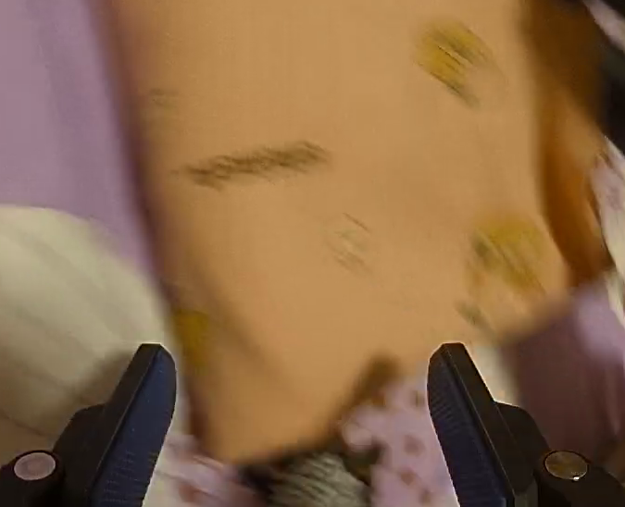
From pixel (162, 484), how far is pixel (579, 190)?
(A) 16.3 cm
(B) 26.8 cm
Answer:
A
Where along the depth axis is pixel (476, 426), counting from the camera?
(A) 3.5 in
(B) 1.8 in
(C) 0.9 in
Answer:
A
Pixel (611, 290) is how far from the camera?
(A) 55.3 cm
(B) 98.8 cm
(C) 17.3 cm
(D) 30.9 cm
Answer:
D
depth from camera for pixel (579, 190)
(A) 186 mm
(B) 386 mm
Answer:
A
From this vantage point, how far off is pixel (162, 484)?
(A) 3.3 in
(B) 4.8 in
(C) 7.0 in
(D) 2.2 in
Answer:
B
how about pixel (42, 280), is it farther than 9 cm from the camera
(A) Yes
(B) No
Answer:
A
